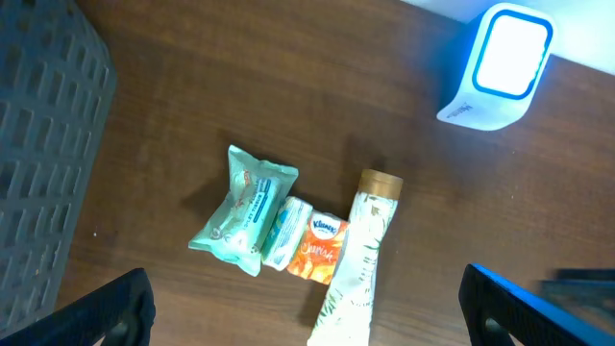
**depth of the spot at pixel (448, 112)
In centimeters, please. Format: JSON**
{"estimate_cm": 38.5}

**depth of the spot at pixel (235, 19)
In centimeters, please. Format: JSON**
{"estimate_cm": 38.1}

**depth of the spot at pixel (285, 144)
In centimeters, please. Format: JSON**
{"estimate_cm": 37.9}

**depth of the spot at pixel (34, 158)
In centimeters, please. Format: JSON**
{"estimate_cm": 23.1}

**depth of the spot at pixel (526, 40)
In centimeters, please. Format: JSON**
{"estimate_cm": 33.8}

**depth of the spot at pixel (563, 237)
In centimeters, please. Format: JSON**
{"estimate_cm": 42.4}

